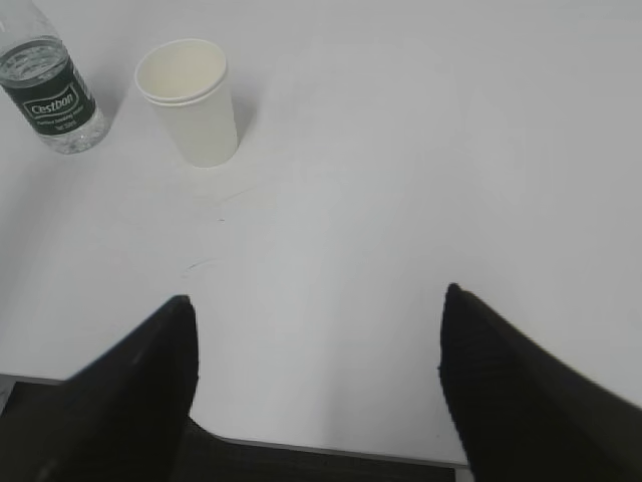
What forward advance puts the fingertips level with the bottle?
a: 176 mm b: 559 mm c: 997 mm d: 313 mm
d
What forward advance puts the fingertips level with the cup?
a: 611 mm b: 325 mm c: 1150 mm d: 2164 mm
b
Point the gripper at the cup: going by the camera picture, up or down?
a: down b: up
b
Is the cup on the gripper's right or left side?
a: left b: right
a
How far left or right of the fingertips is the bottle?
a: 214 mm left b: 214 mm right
a
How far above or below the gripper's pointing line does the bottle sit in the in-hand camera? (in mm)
13 mm up
